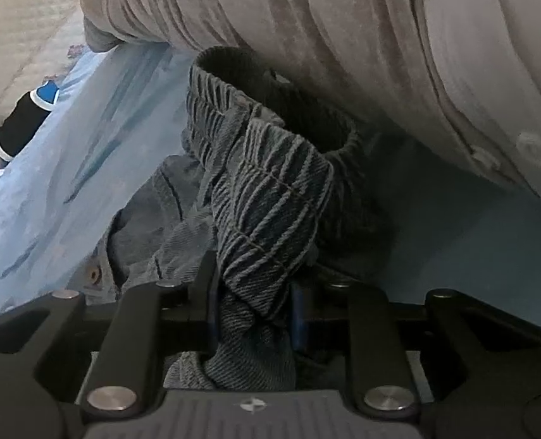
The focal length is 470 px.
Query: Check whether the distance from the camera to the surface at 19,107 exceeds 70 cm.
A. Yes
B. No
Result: A
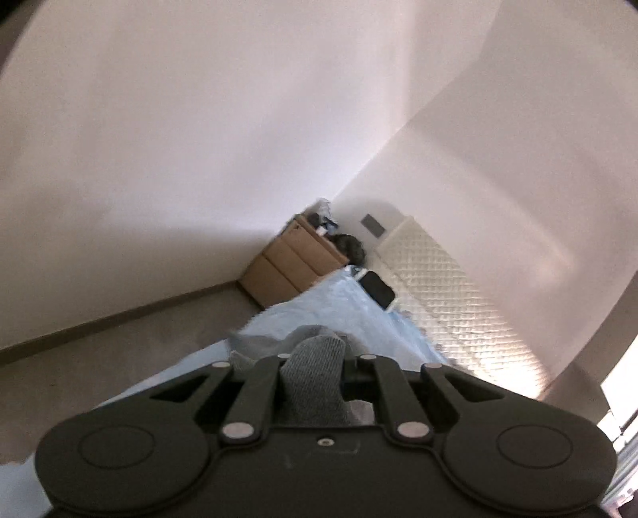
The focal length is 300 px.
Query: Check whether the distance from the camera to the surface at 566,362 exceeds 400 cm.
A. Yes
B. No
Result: B
